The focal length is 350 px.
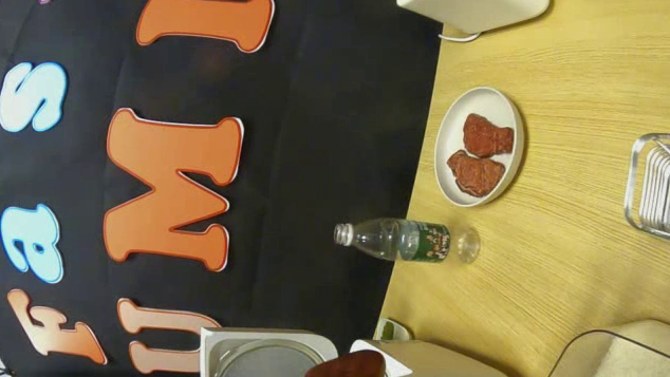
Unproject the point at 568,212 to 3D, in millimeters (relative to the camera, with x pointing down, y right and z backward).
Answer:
(22, 268, -323)

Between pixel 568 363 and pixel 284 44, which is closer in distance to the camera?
pixel 568 363

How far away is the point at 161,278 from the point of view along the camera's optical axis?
69.1cm

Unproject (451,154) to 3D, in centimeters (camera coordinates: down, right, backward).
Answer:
(-7.1, 20.2, -56.4)

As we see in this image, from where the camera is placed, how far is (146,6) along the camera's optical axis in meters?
0.561

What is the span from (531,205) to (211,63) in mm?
642

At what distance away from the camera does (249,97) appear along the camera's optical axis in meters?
0.662

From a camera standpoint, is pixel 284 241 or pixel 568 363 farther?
pixel 284 241

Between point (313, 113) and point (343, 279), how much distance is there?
443 millimetres

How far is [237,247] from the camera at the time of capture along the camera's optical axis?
0.717 meters

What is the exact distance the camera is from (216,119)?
2.145 ft

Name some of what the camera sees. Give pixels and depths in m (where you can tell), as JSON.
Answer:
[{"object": "bottle", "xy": [399, 239], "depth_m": 0.434}, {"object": "light wooden table", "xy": [638, 35]}]

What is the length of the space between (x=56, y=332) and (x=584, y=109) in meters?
1.279

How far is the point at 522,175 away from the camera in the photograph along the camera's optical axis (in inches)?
16.15

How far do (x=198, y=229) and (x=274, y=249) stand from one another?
178mm

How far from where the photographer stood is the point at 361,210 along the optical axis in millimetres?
761

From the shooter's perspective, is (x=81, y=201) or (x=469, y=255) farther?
(x=81, y=201)

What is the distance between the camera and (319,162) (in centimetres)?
71.9
